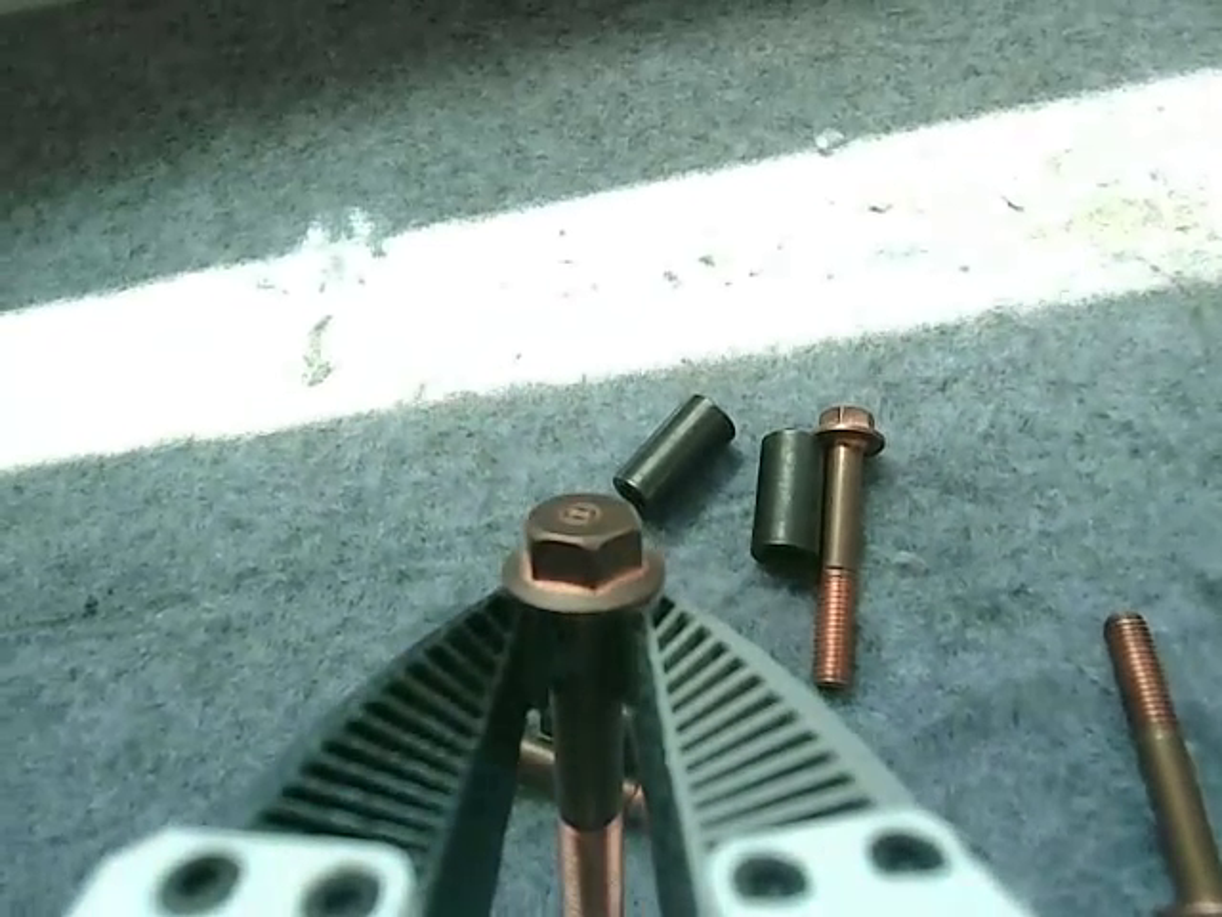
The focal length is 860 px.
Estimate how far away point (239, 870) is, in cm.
7.1
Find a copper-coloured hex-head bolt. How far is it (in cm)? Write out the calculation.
Pixel: (846, 430)
Edge pixels: (848, 685), (850, 406)
Span in the image = sqrt((850 - 848)^2 + (685 - 406)^2) = 279 px
Physical span: about 7.4 cm
Distance from the camera = focal length * physical span / span in the image = 860 * 7.4 / 279 = 22.8 cm
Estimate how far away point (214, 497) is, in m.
0.26
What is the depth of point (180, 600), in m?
0.25
